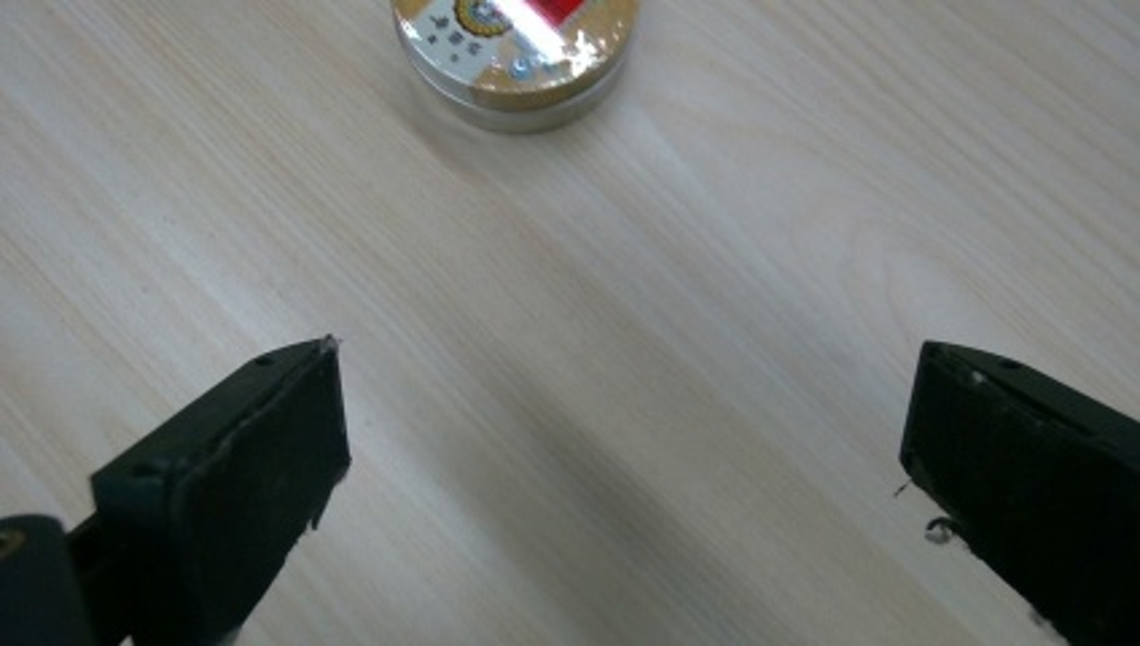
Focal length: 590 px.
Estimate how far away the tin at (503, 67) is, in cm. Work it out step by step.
Real size ≈ 5.8 cm
Edge pixels: (412, 67), (619, 67)
Size in the image = 619 - 412 = 207 px
Depth = focal length * real size / size in the image = 590 * 5.8 / 207 = 16.5 cm
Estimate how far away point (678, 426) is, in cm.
16.5
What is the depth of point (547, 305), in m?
0.17
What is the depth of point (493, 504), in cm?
16.0
